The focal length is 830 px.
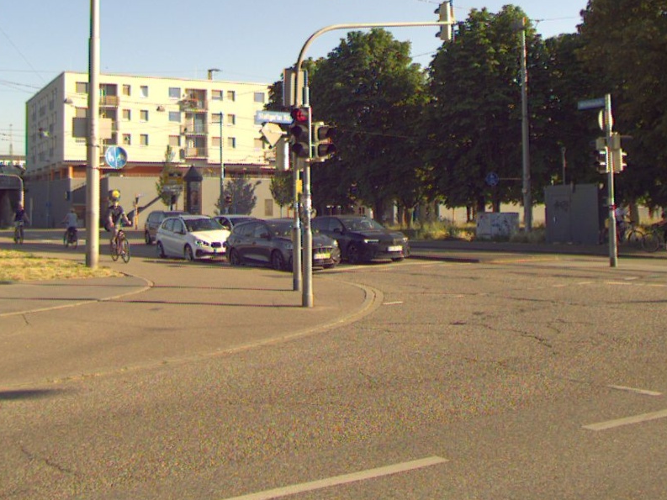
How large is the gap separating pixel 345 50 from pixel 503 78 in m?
11.7

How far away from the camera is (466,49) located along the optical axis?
162ft

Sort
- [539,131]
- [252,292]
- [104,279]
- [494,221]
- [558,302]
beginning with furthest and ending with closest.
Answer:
[539,131], [494,221], [104,279], [252,292], [558,302]

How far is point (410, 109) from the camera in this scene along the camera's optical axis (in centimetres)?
5470

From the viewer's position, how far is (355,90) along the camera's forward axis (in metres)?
54.0

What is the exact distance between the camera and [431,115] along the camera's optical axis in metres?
52.4

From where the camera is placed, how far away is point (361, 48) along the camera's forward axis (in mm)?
54273

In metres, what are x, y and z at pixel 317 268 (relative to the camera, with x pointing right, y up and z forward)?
(-0.41, -0.43, 20.91)

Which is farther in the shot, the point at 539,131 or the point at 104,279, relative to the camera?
the point at 539,131

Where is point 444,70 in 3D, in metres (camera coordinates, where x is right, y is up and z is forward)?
(6.71, 10.50, 50.10)

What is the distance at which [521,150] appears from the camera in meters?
50.2

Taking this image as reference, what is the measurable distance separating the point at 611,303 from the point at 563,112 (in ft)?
132

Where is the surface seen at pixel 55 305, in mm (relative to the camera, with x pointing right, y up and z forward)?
(-4219, -810, 12432)

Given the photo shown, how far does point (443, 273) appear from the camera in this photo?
1824cm

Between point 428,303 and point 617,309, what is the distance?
107 inches

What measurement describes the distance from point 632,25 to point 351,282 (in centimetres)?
2072

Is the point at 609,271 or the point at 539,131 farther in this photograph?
the point at 539,131

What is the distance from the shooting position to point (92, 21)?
66.8 feet

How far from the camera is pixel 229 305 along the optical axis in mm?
12899

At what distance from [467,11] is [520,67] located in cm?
567

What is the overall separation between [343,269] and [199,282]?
18.0 ft

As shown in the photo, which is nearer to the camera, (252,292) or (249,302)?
(249,302)

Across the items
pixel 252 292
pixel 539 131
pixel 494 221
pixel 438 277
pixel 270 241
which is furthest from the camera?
pixel 539 131
